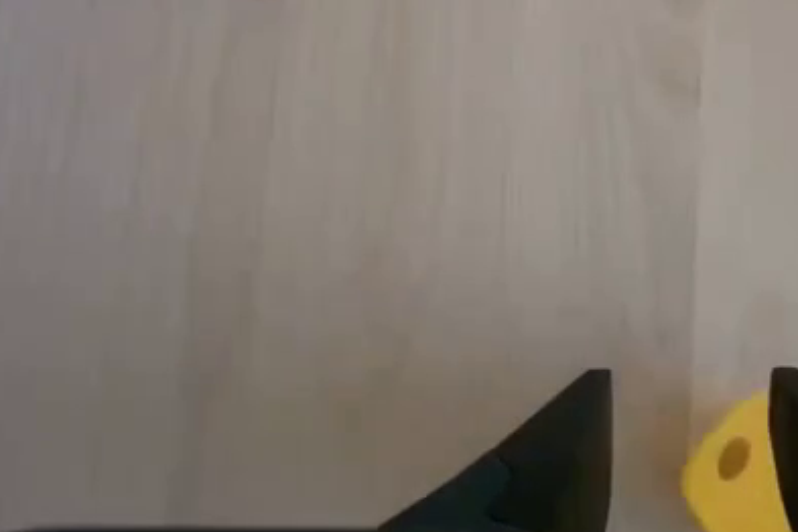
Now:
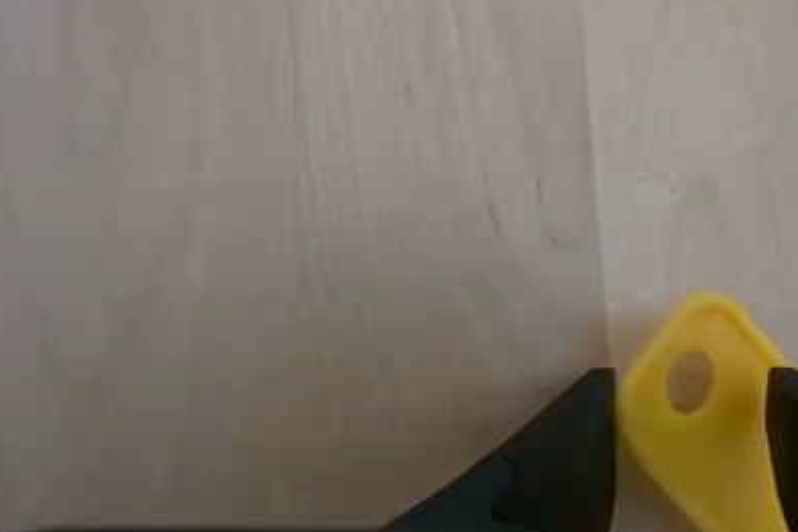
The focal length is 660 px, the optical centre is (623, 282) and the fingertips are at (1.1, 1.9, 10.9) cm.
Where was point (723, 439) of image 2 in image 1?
[762, 496]
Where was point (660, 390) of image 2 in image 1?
[715, 463]
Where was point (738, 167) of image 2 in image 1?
[797, 293]
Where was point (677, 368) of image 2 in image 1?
[728, 447]
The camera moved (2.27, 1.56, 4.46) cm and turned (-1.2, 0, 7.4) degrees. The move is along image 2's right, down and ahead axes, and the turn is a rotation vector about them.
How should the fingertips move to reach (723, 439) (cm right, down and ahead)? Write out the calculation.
Match in image 1: (762, 496)
Lens distortion: small
Corrected for the turn = (762, 496) rotated by (1.2, 0, -7.4) degrees = (786, 461)
Disparity in x = 786 - 723 = 63 px
Pixels from centre = 786 - 623 = 163 px
Depth = (focal length * move right - pixels from centre * move ahead) / disparity = (660 * 2.27 - 163 * 4.46) / 63 = (1498.2 - 726.98) / 63 = 771.22 / 63 = 12.2 cm
Right of the camera = (x - centre x) * depth / focal length = (723 - 623) * 12.2 / 660 = 1.8 cm
Down from the camera = (y - centre y) * depth / focal length = (439 - 282) * 12.2 / 660 = 2.9 cm
Offset = (right, down, depth) - fingertips = (1.8, 2.9, 12.2) - (1.1, 1.9, 10.9) = (0.7, 1.0, 1.3) cm
Would the fingertips close on that exact spot? maybe
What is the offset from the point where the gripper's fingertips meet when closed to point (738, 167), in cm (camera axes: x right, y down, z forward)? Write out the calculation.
Match in image 1: (797, 293)
Lens distortion: small
Corrected for the turn = (797, 293) rotated by (1.2, 0, -7.4) degrees = (796, 257)
Disparity in y = 257 - 167 = 90 px
Pixels from centre = 257 - 282 = -25 px
Depth = (focal length * move down - pixels from centre * move ahead) / disparity = (660 * 1.56 - (-25) * 4.46) / 90 = (1029.6 - (-111.5)) / 90 = 1141.1 / 90 = 12.7 cm
Right of the camera = (x - centre x) * depth / focal length = (738 - 623) * 12.7 / 660 = 2.2 cm
Down from the camera = (y - centre y) * depth / focal length = (167 - 282) * 12.7 / 660 = -2.2 cm
Offset = (right, down, depth) - fingertips = (2.2, -2.2, 12.7) - (1.1, 1.9, 10.9) = (1.1, -4.1, 1.8) cm
Would the fingertips close on that exact spot? no
